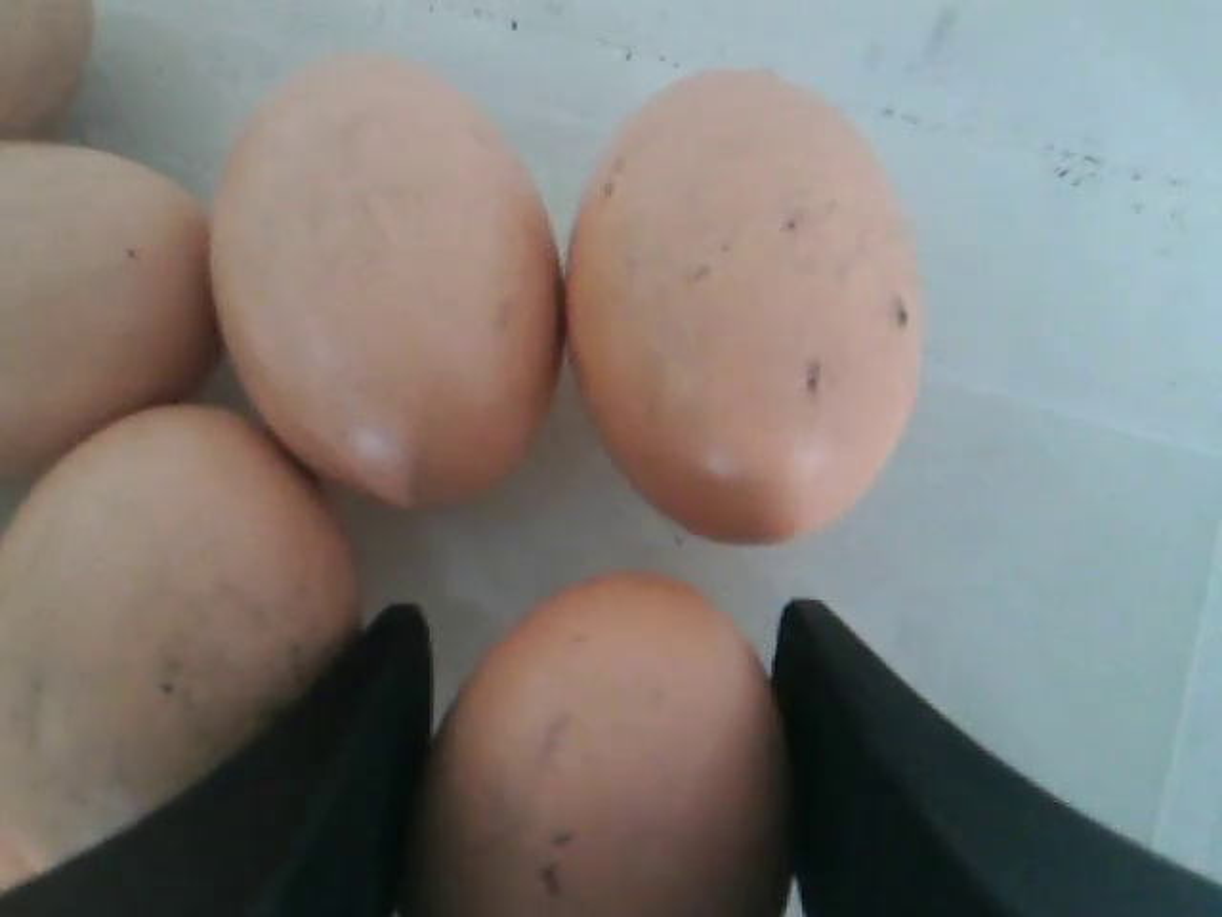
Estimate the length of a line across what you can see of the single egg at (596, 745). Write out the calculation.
True size ≈ 3.6 cm
Endpoints: (438, 745), (781, 745)
Size in pixels = 781 - 438 = 343 px
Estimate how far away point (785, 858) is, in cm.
9.7
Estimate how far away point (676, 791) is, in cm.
8.9
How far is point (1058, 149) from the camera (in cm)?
14.9
